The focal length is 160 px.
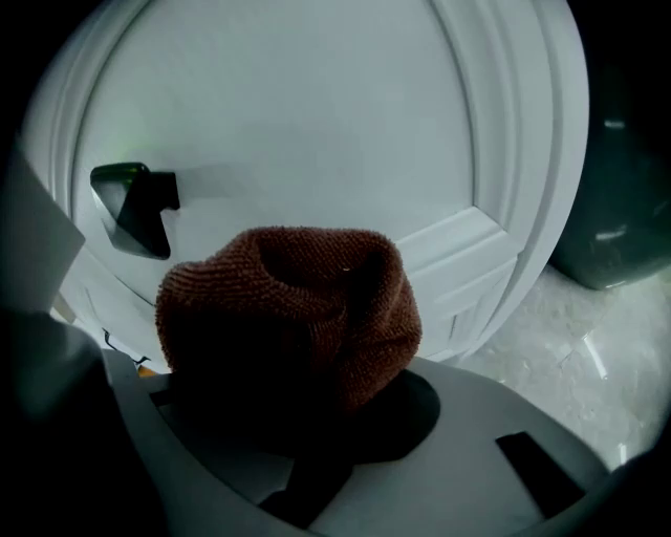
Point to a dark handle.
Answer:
(130, 205)

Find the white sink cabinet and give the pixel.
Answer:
(314, 114)

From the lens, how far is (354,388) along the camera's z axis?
2.37 inches

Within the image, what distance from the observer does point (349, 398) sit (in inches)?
2.37
